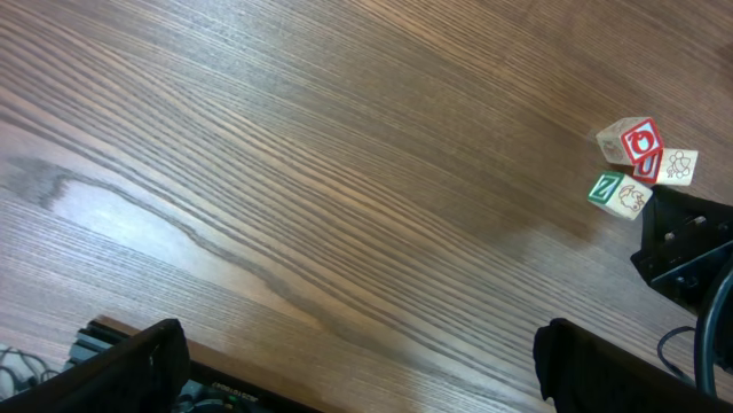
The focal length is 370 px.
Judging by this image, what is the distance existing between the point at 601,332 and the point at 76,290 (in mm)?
505

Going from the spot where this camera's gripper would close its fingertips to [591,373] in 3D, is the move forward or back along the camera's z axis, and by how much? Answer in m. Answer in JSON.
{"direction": "back", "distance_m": 0.018}

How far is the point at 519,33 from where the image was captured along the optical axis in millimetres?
309

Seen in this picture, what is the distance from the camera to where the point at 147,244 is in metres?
0.331

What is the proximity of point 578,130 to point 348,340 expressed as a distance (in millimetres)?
286

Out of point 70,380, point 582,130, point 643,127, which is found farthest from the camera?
point 582,130

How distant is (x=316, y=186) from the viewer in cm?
32.7

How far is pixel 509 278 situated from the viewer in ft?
1.158

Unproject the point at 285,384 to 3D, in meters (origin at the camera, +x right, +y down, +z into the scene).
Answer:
(-0.081, 0.175, 0.366)

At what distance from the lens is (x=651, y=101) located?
32.5 cm

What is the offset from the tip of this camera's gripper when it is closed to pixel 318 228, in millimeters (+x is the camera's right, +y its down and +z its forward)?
(-43, -14, 240)

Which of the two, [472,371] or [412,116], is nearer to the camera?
[412,116]

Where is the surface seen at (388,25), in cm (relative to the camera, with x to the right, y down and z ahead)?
(1.7, -14.8, 30.3)

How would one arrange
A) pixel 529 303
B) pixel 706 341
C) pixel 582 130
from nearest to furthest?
pixel 706 341
pixel 582 130
pixel 529 303

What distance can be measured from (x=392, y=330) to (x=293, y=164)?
183 millimetres

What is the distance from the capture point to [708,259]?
229mm

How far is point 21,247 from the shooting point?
1.068 feet

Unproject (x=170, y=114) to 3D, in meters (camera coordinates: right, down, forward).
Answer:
(-0.166, -0.078, 0.309)

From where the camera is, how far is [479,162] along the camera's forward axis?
0.329m

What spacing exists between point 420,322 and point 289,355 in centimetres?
13.1

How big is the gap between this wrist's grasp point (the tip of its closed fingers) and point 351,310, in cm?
26.5

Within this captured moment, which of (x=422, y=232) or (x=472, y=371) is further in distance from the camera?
(x=472, y=371)

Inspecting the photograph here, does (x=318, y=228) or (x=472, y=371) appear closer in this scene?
(x=318, y=228)

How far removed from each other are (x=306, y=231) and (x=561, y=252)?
0.788ft

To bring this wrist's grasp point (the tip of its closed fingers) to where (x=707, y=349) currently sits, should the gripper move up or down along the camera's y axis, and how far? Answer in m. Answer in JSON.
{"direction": "down", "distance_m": 0.053}

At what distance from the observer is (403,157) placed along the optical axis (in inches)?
12.81

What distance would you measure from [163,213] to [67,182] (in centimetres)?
8.3
